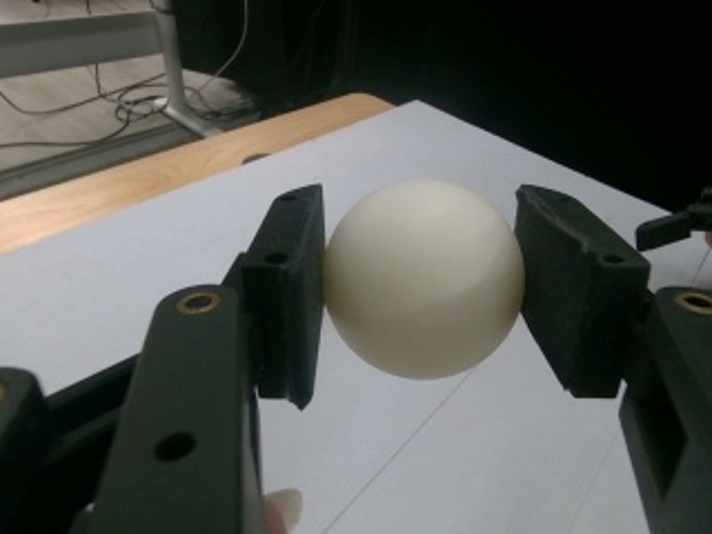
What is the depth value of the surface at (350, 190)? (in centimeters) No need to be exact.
47 centimeters.

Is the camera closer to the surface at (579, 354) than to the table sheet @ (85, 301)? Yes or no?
Yes.

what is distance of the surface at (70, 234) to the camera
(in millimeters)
384 millimeters.

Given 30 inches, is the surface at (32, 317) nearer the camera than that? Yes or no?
Yes.

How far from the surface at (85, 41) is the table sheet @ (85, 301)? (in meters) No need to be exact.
1.68 meters.

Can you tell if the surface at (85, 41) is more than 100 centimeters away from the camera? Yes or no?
Yes.

